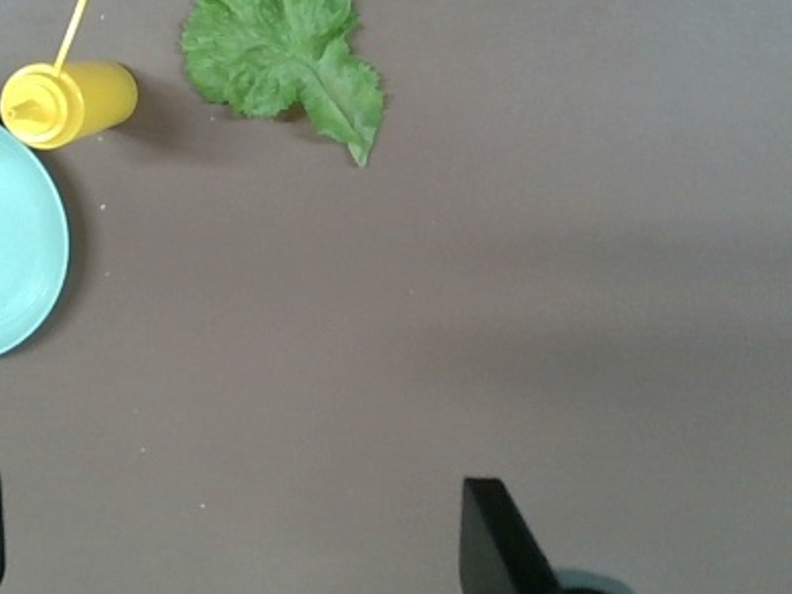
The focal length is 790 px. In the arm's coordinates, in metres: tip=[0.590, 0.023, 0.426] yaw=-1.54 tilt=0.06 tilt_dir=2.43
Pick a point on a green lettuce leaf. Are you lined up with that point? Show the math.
Green lettuce leaf: at (266, 35)
Spot straight below the gripper: (293, 199)
Offset right in the picture ≈ -0.018 m
Offset up in the picture ≈ 0.119 m
Picture right, in the arm's axes = (cos(yaw), sin(yaw)) = (cos(-1.54), sin(-1.54)) = (0.031, -1.000)
Picture up, in the arm's axes = (-sin(yaw), cos(yaw)) = (1.000, 0.031)
Move = offset right × picture right + offset up × picture up = -0.018 × (0.031, -1.000) + 0.119 × (1.000, 0.031) = (0.118, 0.022) m
New position = tip + move = (0.590, 0.023) + (0.118, 0.022) = (0.708, 0.045) m
Length of the move = √(0.118² + 0.022²) = 0.120 m
Lined up (within 0.02 m)? 0.120 ≥ 0.02, so no
